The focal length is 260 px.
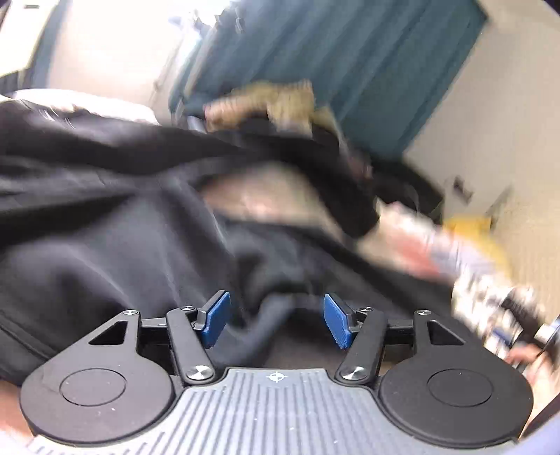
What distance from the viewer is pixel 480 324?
1.483ft

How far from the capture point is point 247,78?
4.368 feet

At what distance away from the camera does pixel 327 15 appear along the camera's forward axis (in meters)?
1.106

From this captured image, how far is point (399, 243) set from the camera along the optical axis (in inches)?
23.61

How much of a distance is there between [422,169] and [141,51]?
2072 millimetres

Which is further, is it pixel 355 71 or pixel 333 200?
pixel 355 71

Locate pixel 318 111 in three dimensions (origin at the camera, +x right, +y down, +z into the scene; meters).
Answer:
(0.236, -0.659, 1.303)

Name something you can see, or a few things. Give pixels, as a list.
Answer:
- large dark garment (116,224)

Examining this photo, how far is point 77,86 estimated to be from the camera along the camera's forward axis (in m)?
1.094

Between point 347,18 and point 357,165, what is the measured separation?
37.40 inches

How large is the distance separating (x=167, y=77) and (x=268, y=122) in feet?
1.875

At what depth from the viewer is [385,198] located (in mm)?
1212

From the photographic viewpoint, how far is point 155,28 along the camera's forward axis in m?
1.032

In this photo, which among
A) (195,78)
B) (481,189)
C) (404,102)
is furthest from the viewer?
(404,102)

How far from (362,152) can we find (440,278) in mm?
1312

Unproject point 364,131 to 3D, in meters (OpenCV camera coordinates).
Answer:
(0.639, -0.728, 1.699)

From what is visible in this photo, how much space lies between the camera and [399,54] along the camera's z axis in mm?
1309

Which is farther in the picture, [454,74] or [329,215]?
[454,74]
